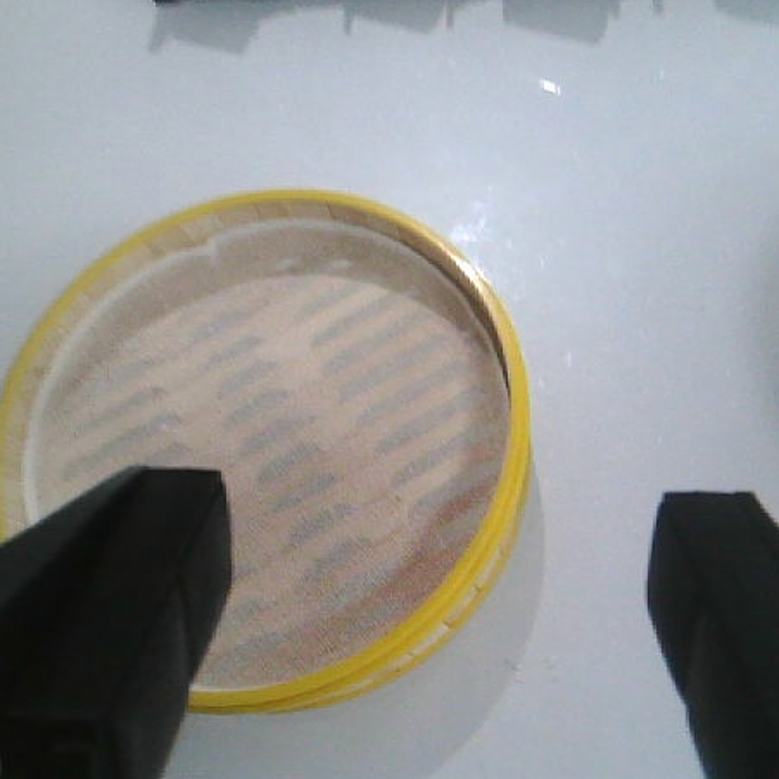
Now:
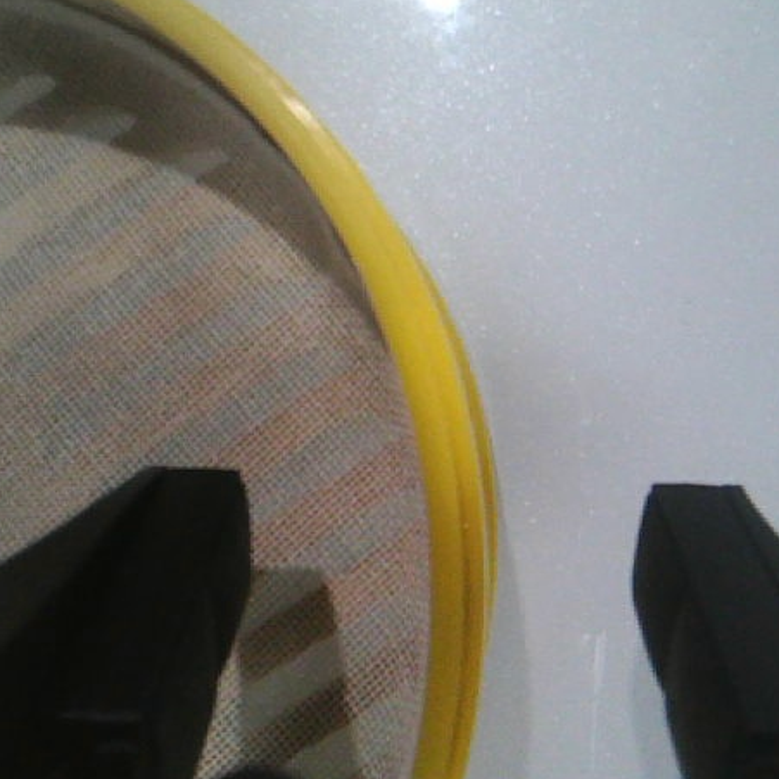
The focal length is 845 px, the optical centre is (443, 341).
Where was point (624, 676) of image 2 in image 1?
[591, 523]
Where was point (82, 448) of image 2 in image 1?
[357, 400]
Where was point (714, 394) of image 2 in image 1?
[631, 400]
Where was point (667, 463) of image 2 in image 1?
[610, 429]
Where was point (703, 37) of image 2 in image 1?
[622, 255]
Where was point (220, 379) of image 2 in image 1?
[417, 373]
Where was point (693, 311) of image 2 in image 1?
[621, 365]
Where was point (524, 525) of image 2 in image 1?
[545, 457]
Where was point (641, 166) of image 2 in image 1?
[597, 305]
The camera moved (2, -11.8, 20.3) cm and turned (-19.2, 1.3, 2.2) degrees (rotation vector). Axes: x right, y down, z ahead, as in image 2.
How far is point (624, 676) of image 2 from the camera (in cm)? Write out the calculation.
Same point in image 1: (591, 523)
Lens distortion: small
Corrected for the turn = (591, 523) rotated by (19.2, -1.3, -2.2) degrees = (571, 231)
Disparity in y = 231 - 676 = -445 px
Pixels from centre = 231 - 341 = -110 px
Depth = (focal length × move down - pixels from centre × move ahead) / disparity = (845 × (-11.8) - (-110) × 20.3) / (-445) = (-9971 - (-2233)) / (-445) = -7738 / (-445) = 17.4 cm
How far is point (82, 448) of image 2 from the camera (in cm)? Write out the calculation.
Same point in image 1: (357, 400)
Lens distortion: small
Corrected for the turn = (357, 400) rotated by (19.2, -1.3, -2.2) degrees = (331, 115)
Disparity in y = 115 - 448 = -333 px
Pixels from centre = 115 - 341 = -226 px
Depth = (focal length × move down - pixels from centre × move ahead) / disparity = (845 × (-11.8) - (-226) × 20.3) / (-333) = (-9971 - (-4587.8)) / (-333) = -5383.2 / (-333) = 16.2 cm
